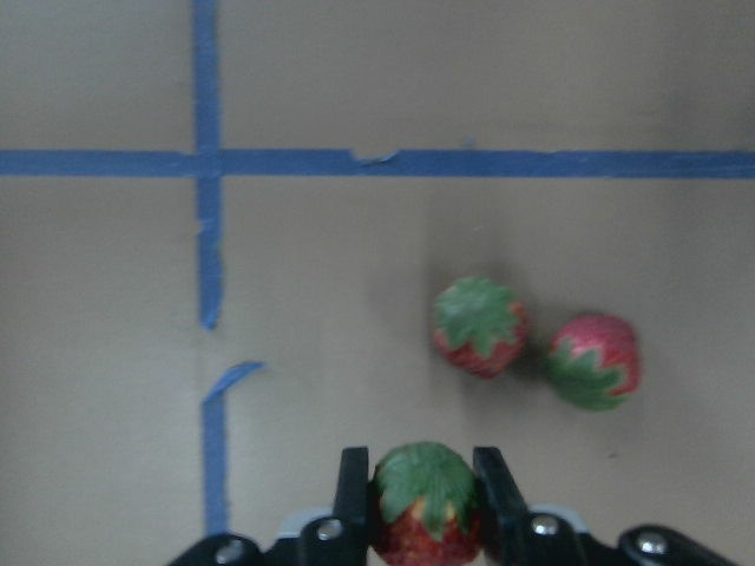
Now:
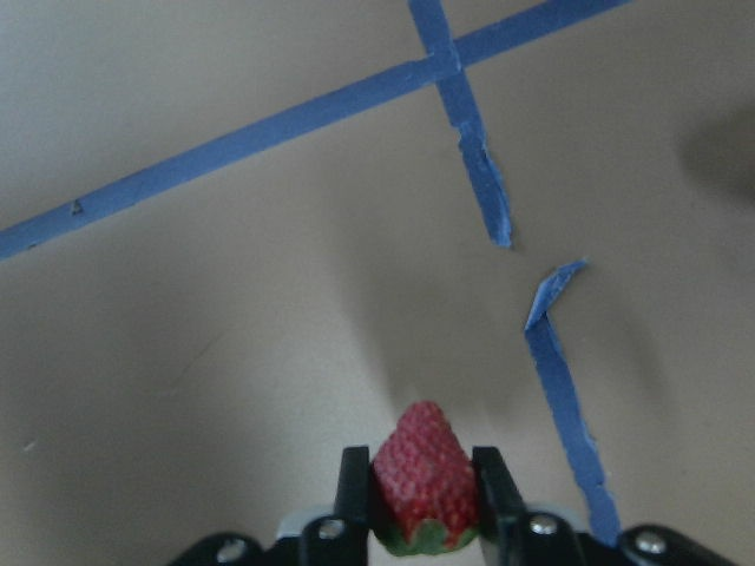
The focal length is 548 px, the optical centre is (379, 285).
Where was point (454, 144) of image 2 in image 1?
[194, 234]
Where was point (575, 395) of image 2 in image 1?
[224, 464]
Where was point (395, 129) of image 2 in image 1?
[151, 203]
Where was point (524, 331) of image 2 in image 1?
[201, 402]
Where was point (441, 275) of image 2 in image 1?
[151, 334]
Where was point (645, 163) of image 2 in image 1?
[336, 305]
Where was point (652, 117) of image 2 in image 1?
[353, 271]
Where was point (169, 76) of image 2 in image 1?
out of view
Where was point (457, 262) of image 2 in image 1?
[166, 329]
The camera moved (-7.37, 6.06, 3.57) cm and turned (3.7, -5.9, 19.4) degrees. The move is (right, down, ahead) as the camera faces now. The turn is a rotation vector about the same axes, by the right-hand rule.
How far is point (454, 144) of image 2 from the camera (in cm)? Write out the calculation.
Match in image 1: (194, 234)
Lens distortion: small
With the camera's turn undone = (194, 234) rotated by (-3.7, 5.9, -19.4) degrees = (254, 323)
Disparity in x = 254 - 454 = -200 px
Pixels from centre = 254 - 379 = -125 px
Depth = (focal length * move right - pixels from centre * move ahead) / disparity = (548 * (-7.37) - (-125) * 3.57) / (-200) = (-4038.76 - (-446.25)) / (-200) = -3592.51 / (-200) = 18.0 cm
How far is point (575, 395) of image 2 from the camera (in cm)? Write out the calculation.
Match in image 1: (224, 464)
Lens distortion: small
With the camera's turn undone = (224, 464) rotated by (-3.7, 5.9, -19.4) degrees = (353, 533)
Disparity in x = 353 - 575 = -222 px
Pixels from centre = 353 - 379 = -26 px
Depth = (focal length * move right - pixels from centre * move ahead) / disparity = (548 * (-7.37) - (-26) * 3.57) / (-222) = (-4038.76 - (-92.82)) / (-222) = -3945.94 / (-222) = 17.8 cm
